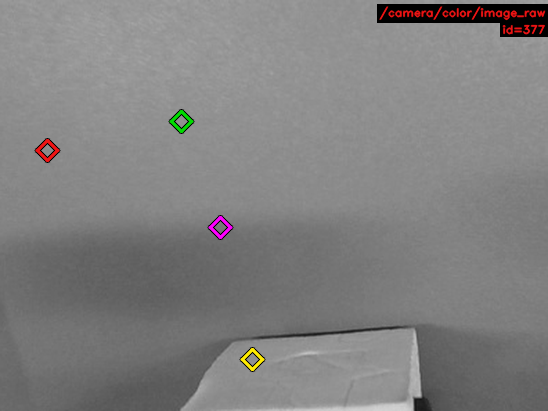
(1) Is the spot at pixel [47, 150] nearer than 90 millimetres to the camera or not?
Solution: No
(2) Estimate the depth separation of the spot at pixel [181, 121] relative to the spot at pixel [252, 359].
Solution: It's 27 millimetres farther away.
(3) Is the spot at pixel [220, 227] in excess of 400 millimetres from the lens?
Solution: No
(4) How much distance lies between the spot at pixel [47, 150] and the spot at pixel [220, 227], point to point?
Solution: 68 millimetres or so.
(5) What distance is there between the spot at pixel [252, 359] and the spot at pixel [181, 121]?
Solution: About 83 millimetres, straight-line.
